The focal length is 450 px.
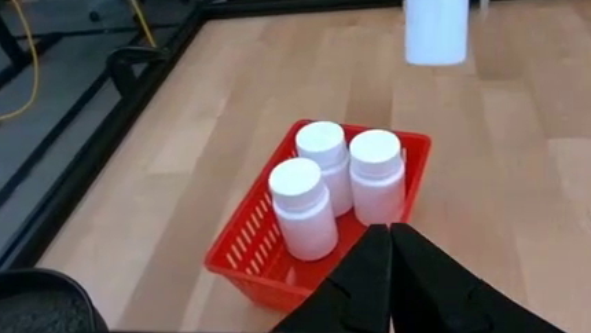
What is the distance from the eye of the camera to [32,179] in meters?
1.970

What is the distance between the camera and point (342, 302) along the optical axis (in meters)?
0.066

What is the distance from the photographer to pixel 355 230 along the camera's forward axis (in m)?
0.352

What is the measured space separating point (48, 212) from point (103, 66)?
2526 millimetres

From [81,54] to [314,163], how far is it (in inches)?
116.97

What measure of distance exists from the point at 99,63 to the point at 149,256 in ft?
8.725

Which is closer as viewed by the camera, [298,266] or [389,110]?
[298,266]

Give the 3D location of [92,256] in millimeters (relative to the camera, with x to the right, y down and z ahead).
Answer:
(-168, 75, 384)

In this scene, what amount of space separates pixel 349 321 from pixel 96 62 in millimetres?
3009

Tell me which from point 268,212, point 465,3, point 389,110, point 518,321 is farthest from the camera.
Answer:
point 389,110

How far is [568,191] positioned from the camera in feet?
1.122

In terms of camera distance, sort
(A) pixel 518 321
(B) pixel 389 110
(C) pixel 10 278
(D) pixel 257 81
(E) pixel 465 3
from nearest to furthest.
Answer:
(A) pixel 518 321 → (C) pixel 10 278 → (E) pixel 465 3 → (B) pixel 389 110 → (D) pixel 257 81

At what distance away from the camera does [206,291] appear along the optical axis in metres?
0.337

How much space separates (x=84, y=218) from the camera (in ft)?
1.379

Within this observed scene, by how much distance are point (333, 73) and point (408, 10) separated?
0.251 metres

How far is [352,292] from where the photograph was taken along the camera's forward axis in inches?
2.70

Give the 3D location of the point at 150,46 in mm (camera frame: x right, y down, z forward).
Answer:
(-190, -159, 602)

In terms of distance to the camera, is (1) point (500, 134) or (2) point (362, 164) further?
(1) point (500, 134)

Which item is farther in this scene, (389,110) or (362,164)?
(389,110)

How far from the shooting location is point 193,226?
0.390 metres

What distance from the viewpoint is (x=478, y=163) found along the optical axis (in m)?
0.384

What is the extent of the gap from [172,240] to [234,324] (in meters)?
0.103

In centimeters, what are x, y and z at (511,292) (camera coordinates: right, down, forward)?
(14.7, 8.5, 28.9)
